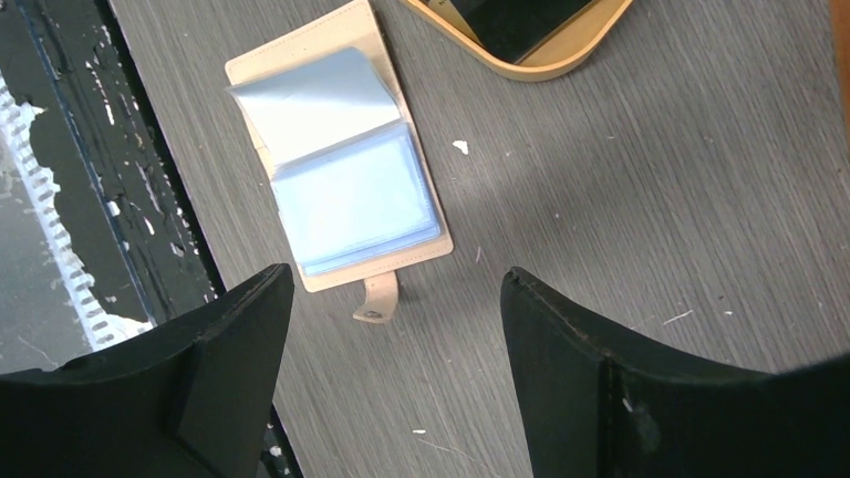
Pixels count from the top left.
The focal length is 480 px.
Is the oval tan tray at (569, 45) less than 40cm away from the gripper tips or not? Yep
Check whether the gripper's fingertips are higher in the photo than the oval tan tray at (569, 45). Nope
